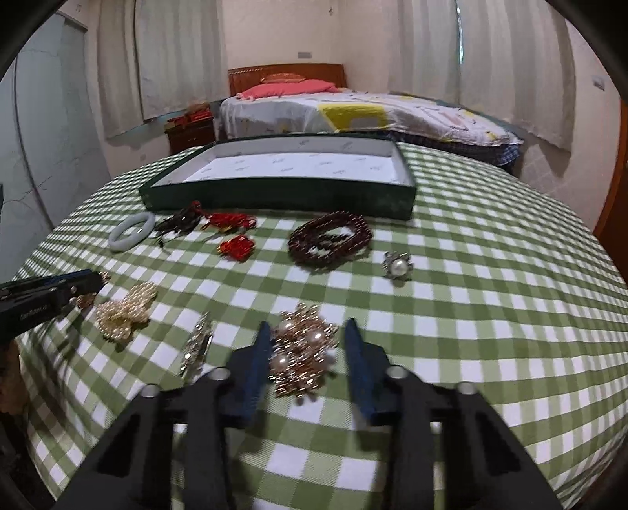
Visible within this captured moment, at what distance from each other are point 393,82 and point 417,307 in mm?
2360

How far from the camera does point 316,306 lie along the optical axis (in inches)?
5.61

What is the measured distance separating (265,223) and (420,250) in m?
0.14

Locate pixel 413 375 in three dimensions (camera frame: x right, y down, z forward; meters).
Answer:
(0.038, 0.038, 0.073)

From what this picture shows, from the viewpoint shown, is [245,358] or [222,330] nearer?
[245,358]

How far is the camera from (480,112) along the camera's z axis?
40.86 inches

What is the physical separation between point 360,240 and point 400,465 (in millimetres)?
151

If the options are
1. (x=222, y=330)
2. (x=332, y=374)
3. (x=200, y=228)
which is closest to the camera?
(x=332, y=374)

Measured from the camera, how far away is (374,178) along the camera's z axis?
0.919 feet

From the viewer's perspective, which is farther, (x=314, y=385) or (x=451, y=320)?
(x=451, y=320)

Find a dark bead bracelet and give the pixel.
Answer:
(329,240)

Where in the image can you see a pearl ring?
[397, 266]

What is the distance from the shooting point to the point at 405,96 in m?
1.55

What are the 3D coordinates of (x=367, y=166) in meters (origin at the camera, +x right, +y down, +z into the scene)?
(0.088, -0.147, 0.315)

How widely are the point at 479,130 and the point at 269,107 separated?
1.00m

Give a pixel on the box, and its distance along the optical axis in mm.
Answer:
[274,196], 221 mm

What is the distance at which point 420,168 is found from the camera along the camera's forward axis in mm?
316

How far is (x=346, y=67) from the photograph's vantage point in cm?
207.5

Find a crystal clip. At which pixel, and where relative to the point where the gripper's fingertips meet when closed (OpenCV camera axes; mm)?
[198,345], offset (-64, 7, -4)

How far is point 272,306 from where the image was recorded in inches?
5.74

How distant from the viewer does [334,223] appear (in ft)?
0.66
